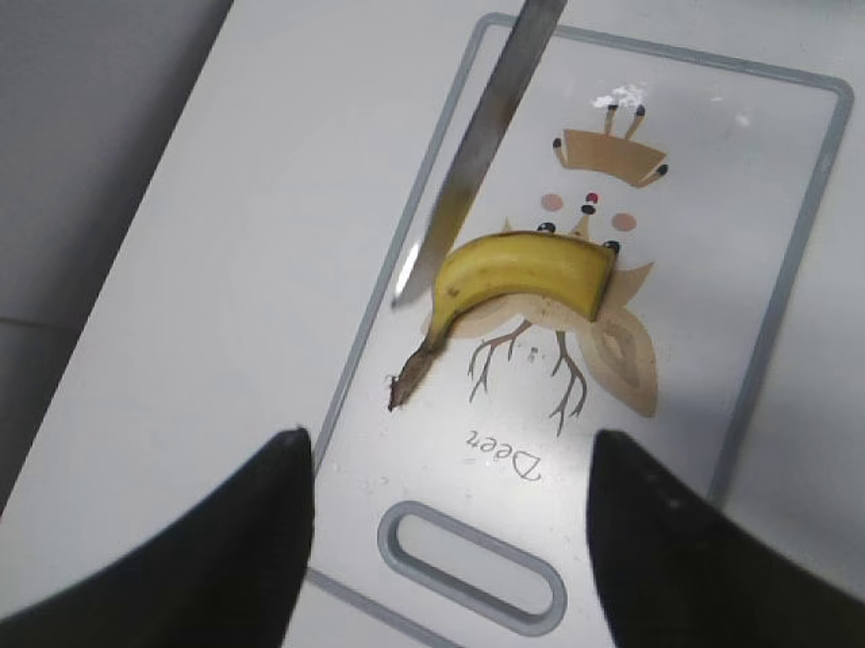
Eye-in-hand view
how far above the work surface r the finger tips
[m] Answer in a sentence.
The tips are 0.269 m up.
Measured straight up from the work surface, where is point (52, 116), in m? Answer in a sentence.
It's 0.054 m up.
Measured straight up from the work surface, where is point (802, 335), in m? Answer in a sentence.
It's 0.000 m up.
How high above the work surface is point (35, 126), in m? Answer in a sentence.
It's 0.062 m up.
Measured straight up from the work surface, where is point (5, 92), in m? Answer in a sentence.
It's 0.089 m up.
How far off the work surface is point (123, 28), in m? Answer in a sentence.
It's 0.035 m up.
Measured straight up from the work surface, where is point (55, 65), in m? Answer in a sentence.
Its height is 0.067 m.
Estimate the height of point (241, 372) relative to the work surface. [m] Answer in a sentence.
Its height is 0.000 m.
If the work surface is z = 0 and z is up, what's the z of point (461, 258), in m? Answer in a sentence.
It's 0.033 m up.
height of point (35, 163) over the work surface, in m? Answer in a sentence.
It's 0.051 m up.
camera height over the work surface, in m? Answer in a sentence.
The camera is at 0.389 m.
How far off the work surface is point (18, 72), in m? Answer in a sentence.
It's 0.087 m up.
